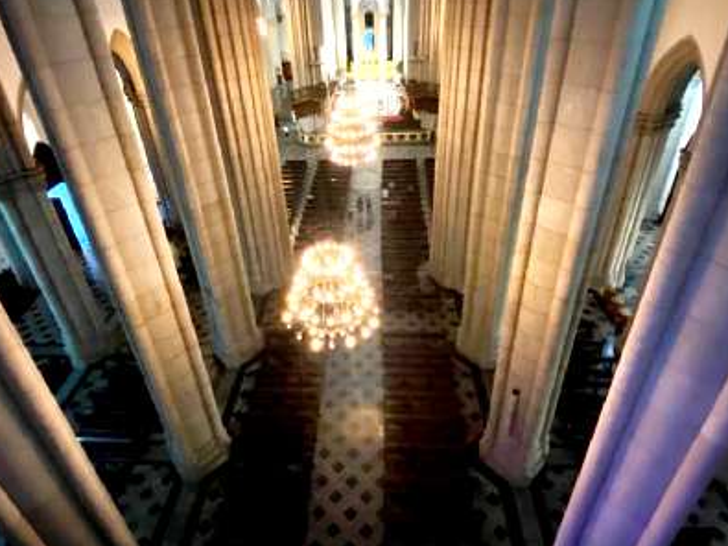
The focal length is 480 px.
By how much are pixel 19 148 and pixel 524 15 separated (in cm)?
848

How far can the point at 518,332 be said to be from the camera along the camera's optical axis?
6010mm

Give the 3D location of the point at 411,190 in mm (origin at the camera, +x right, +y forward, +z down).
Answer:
(1577, 15661, -2781)

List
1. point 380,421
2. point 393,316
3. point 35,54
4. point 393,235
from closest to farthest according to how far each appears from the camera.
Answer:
point 35,54
point 380,421
point 393,316
point 393,235

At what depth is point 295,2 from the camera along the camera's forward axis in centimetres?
2150

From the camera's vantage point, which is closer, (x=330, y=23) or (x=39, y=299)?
(x=39, y=299)

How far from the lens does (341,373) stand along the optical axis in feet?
30.8

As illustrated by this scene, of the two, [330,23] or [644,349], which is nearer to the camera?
[644,349]

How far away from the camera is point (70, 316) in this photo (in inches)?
367

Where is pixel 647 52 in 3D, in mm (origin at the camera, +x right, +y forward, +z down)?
(2490, 4071, -1946)

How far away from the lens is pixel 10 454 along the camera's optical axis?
12.1 ft

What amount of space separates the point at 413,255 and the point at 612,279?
15.2ft

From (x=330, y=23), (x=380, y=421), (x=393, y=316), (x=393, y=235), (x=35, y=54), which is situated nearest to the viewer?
(x=35, y=54)

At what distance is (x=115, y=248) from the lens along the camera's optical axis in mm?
5226

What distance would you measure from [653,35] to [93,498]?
20.7ft

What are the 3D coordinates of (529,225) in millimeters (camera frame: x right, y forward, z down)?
(1835, 5303, -545)

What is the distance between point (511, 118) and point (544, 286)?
2.96 meters

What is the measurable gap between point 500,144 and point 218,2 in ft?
17.2

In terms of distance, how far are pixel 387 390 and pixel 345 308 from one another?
2484 mm

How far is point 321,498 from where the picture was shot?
7.43 meters

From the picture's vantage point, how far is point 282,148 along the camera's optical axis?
61.8ft

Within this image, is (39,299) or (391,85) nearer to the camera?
(39,299)

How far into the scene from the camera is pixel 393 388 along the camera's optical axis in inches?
357
